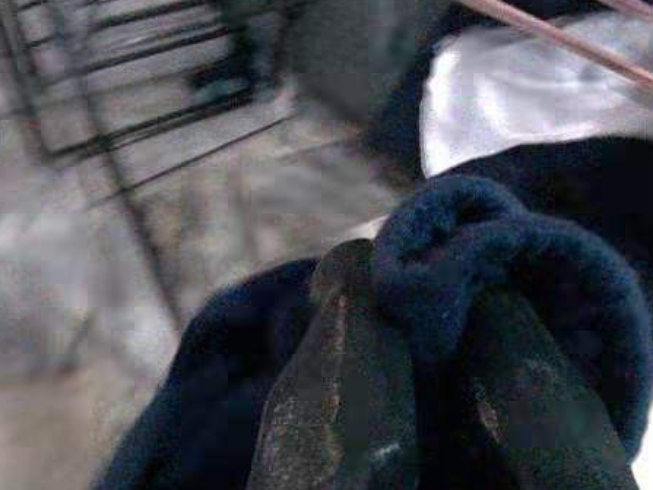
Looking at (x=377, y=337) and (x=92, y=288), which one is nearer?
(x=377, y=337)

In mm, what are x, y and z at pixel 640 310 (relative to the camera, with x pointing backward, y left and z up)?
(-71, -39, -8)

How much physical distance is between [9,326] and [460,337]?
1.05 m

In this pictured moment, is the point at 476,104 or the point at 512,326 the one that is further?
the point at 476,104

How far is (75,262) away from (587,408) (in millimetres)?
1114

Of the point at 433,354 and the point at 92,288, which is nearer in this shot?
the point at 433,354

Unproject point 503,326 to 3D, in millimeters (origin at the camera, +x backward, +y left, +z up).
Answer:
(-66, -20, -9)

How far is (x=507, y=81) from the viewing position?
421mm

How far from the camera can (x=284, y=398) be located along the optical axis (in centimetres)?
6.2

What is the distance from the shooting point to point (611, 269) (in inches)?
2.77

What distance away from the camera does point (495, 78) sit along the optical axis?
1.393ft

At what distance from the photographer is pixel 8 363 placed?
936mm

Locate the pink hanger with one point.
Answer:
(558, 19)

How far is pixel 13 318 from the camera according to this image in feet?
3.25

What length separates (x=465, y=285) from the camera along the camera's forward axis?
68 millimetres

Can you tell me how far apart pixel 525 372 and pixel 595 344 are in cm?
1.7

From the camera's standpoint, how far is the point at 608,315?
0.07 m
